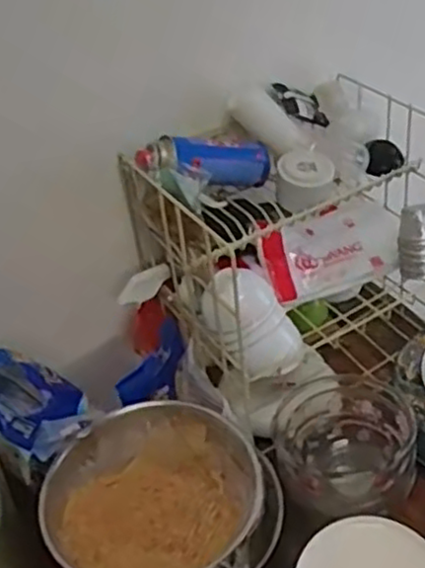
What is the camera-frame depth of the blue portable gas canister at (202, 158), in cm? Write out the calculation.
Edge pixels: (135, 154), (270, 167)
Actual size parallel to the image plane ≈ 19.5 cm
Size in the image = √((270 - 135)² + (167 - 154)²) = 136 px
Focal length ≈ 690 px
Distance from the camera = focal length · actual size / size in the image = 690 · 19.5 / 136 = 98.9 cm
